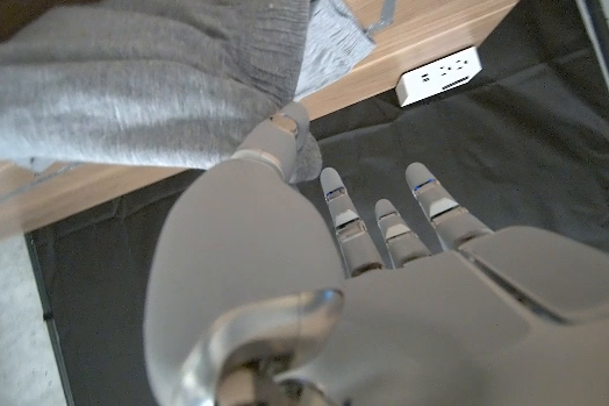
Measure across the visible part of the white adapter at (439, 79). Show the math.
Actual span ≈ 6.3 cm
Edges: (432, 62), (444, 91)
Apparent span = √((444 − 432)² + (91 − 62)²) = 31 px
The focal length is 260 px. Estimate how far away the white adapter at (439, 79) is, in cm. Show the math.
Depth = focal length × actual span / apparent span = 260 × 6.3 / 31 = 52.8 cm
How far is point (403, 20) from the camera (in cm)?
35.9
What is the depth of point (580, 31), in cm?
50.0
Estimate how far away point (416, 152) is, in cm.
59.2
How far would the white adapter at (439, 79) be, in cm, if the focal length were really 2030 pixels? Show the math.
Depth = focal length × actual span / apparent span = 2030 × 6.3 / 31 = 412.5 cm
